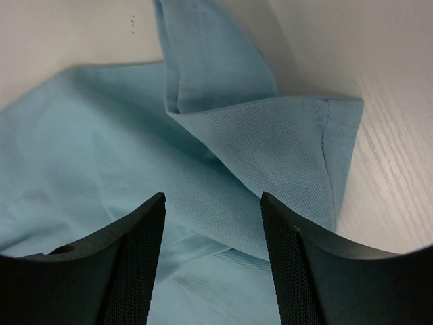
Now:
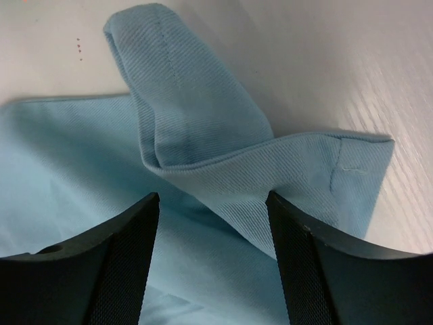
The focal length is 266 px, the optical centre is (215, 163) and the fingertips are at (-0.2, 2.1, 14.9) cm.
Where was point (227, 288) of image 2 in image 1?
[233, 221]
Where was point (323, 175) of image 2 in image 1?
[315, 135]
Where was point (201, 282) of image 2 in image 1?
[211, 215]
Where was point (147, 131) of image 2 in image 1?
[172, 87]
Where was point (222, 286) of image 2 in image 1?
[229, 219]
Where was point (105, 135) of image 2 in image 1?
[145, 95]
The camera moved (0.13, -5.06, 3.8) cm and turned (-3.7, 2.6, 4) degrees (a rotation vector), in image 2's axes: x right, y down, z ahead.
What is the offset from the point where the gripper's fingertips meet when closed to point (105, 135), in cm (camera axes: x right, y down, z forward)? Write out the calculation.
Same point in image 1: (145, 95)
Lens distortion: small
Corrected for the turn = (145, 95) rotated by (3.7, -2.6, -4) degrees = (125, 81)
Disparity in y = 81 - 135 = -54 px
Pixels from centre = 81 - 163 = -82 px
Depth = (focal length × move down - pixels from centre × move ahead) / disparity = (266 × (-5.06) - (-82) × 3.8) / (-54) = (-1345.96 - (-311.6)) / (-54) = -1034.36 / (-54) = 19.2 cm
Right of the camera = (x - centre x) × depth / focal length = (105 - 215) × 19.2 / 266 = -7.9 cm
Down from the camera = (y - centre y) × depth / focal length = (135 - 163) × 19.2 / 266 = -2.0 cm
Offset = (right, down, depth) - fingertips = (-7.9, -2.0, 19.2) - (-0.2, 2.1, 14.9) = (-7.7, -4.1, 4.3) cm
Is that point where the fingertips would close? no
